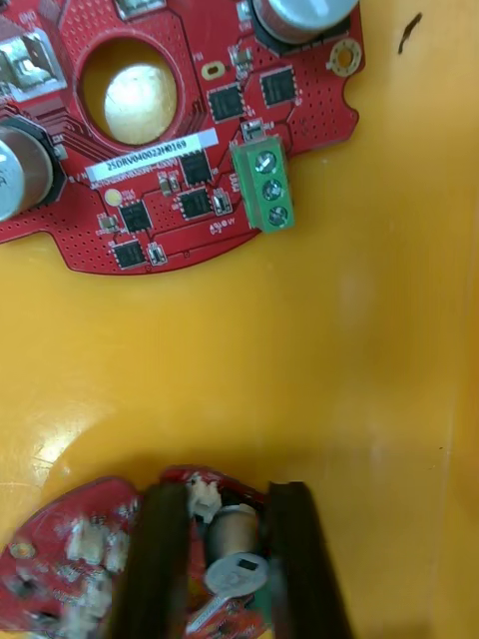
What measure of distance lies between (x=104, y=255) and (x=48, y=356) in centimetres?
3.3

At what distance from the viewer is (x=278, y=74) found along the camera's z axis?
0.244ft

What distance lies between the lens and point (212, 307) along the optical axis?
0.319ft

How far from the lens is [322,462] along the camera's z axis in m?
0.113

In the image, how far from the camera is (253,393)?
0.347ft

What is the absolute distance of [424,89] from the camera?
0.270 feet

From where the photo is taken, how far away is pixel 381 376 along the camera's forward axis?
10.5 cm

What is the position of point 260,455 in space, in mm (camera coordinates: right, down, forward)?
(9, 42, 112)

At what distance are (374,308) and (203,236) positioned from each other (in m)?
0.046

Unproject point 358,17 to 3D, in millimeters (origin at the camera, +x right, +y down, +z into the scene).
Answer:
(24, -54, 72)

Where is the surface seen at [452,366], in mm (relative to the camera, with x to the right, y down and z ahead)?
(60, 15, 104)

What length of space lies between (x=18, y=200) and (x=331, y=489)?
11.1 centimetres

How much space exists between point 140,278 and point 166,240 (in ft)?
0.040

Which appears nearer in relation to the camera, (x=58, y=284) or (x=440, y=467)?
(x=58, y=284)

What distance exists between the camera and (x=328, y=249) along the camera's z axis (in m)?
0.093

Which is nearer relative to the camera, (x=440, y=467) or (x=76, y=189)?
(x=76, y=189)

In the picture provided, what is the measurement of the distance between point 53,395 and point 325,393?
7.3cm

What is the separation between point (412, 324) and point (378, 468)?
4.5 cm

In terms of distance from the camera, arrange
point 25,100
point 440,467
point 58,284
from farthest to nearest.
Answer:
point 440,467 → point 58,284 → point 25,100

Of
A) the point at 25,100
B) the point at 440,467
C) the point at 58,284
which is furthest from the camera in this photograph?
the point at 440,467

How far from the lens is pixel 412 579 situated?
129 millimetres

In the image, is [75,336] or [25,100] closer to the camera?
[25,100]

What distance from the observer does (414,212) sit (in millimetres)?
91
